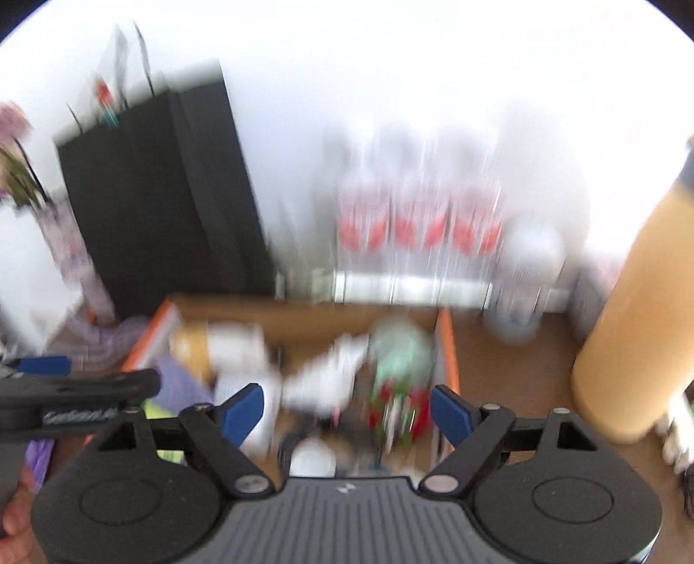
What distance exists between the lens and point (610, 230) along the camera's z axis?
1.046 feet

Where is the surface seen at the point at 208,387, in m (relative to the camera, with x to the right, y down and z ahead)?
(-0.151, 0.081, 0.318)

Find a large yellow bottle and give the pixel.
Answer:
(633, 329)

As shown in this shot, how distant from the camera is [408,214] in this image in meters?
0.325

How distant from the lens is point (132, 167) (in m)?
0.263

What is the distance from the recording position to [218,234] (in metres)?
0.320

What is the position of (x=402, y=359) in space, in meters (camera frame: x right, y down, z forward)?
(0.049, 0.044, 0.295)

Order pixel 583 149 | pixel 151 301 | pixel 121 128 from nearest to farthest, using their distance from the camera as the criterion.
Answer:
pixel 121 128
pixel 583 149
pixel 151 301

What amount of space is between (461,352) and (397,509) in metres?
0.337

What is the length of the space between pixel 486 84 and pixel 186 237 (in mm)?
356

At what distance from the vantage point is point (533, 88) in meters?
0.238

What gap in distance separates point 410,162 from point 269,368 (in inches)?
10.58

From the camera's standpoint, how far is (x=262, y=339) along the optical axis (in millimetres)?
360

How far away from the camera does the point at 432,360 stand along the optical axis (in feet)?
0.986

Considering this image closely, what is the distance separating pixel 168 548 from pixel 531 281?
0.379 metres

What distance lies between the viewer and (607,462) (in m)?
0.050

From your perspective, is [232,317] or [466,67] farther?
[232,317]

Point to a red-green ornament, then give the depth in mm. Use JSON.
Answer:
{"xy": [394, 406], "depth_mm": 275}

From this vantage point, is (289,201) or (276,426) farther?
(289,201)
